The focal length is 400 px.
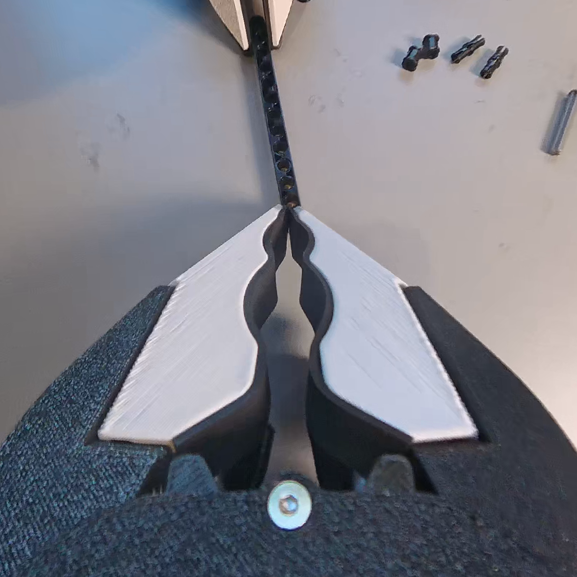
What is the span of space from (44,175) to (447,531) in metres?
0.19

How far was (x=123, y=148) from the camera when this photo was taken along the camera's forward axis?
169 millimetres

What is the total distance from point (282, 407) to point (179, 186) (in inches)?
3.88

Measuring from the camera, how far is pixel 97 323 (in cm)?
15.8

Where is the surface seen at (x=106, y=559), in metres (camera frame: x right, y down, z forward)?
(-0.021, 0.031, 0.050)

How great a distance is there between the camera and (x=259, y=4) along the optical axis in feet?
0.58

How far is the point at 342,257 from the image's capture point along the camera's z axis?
105 mm

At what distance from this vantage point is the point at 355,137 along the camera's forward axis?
0.17 m

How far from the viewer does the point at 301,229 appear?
0.395ft

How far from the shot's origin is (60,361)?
6.14 inches

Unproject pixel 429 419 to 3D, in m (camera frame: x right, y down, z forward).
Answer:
(0.024, 0.021, 0.069)

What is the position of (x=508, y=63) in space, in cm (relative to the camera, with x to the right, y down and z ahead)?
(10.0, -10.4, 16.9)

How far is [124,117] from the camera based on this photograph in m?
0.17

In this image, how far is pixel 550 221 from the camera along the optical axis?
157 millimetres
